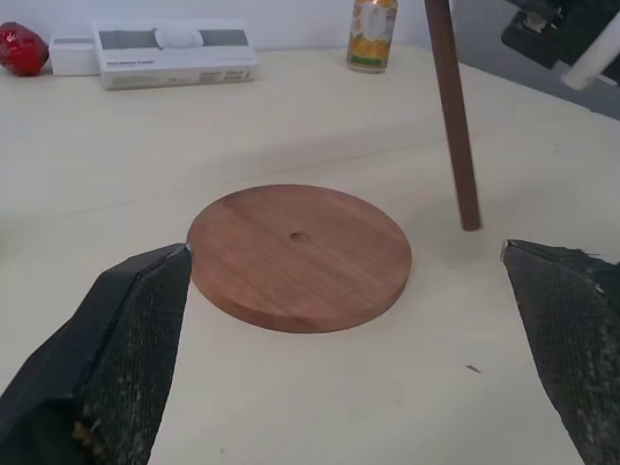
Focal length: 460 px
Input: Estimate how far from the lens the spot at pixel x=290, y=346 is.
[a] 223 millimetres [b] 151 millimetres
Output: a
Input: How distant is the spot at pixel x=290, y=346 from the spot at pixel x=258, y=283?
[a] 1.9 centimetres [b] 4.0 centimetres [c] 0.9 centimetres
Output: b
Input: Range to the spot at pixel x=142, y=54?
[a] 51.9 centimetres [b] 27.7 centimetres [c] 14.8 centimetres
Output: a
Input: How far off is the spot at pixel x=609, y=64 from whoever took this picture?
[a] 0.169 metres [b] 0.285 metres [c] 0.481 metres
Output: a
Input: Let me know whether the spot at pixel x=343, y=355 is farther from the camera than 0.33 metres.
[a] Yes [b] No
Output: b
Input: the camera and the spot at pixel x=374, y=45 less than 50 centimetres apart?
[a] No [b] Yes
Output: a
